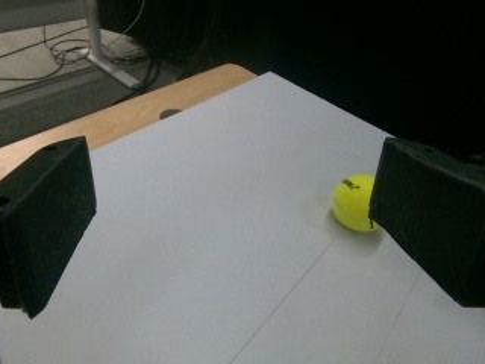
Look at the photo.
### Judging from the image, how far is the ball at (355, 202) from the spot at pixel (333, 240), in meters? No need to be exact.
roughly 0.05 m

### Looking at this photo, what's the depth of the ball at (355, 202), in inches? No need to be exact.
roughly 15 in

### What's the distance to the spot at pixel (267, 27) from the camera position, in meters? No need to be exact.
roughly 1.43 m

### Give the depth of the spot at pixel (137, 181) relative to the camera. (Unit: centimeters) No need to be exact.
roughly 40 cm

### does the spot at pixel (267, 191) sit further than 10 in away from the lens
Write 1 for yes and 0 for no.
1

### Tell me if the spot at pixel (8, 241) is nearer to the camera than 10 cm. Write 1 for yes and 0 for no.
1

